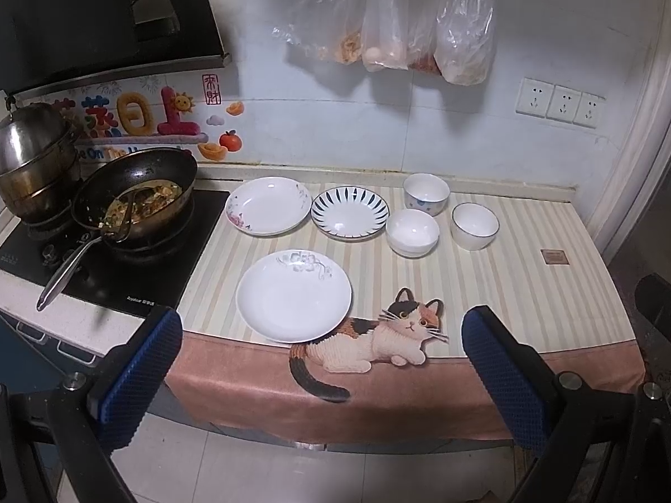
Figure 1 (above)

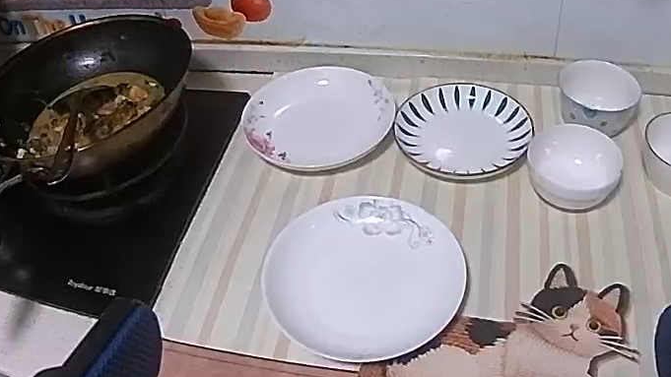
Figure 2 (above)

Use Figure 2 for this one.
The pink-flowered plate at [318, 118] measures 8.6 inches across.
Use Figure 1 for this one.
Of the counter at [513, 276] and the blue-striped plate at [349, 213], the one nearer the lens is the counter.
